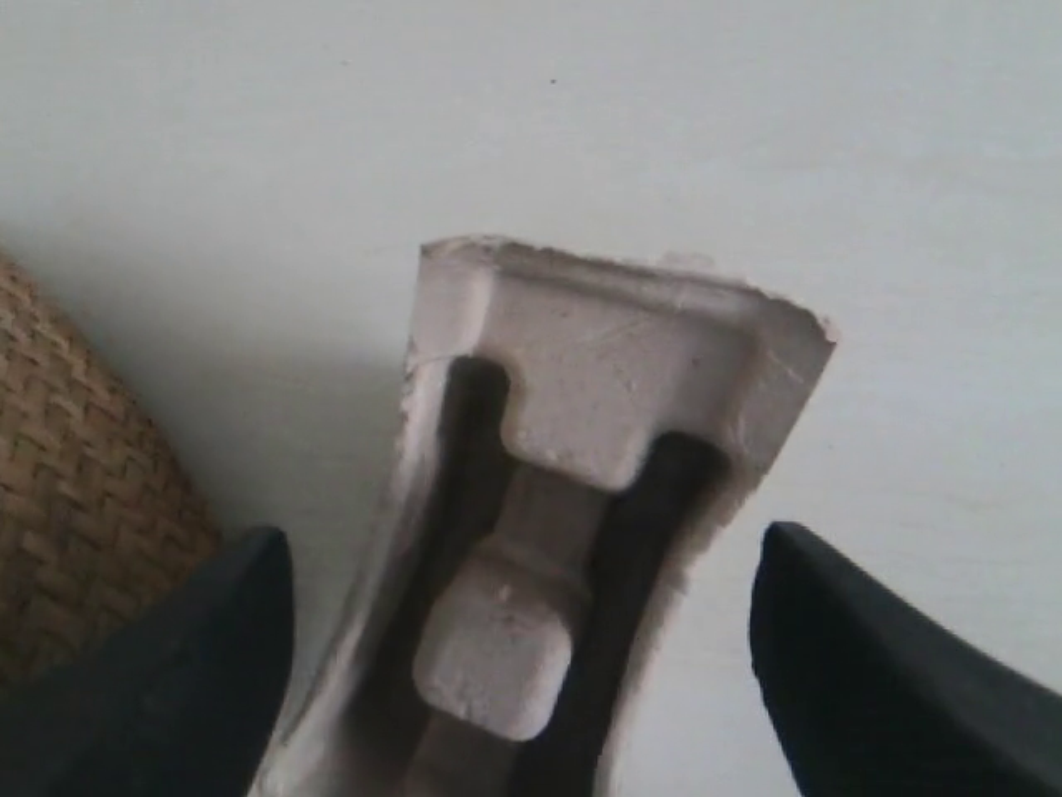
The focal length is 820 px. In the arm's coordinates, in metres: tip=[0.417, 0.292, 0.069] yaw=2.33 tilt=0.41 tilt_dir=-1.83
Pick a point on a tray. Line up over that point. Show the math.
Tray: pixel (579, 500)
Spot straight below the gripper: (555, 542)
Offset right in the picture ~ 0.005 m
Offset up in the picture ~ 0.008 m
Picture right, in the arm's axes = (cos(yaw), sin(yaw)) = (cos(2.33), sin(2.33)) = (-0.688, 0.725)
Picture up, in the arm's axes = (-sin(yaw), cos(yaw)) = (-0.725, -0.688)
Move = offset right * picture right + offset up * picture up = 0.005 * (-0.688, 0.725) + 0.008 * (-0.725, -0.688) = (-0.009, -0.002) m
New position = tip + move = (0.417, 0.292) + (-0.009, -0.002) = (0.408, 0.290) m
Length of the move = sqrt((-0.009)**2 + (-0.002)**2) = 0.009 m
Lined up already (within 0.02 m)? 0.009 < 0.02, so yes
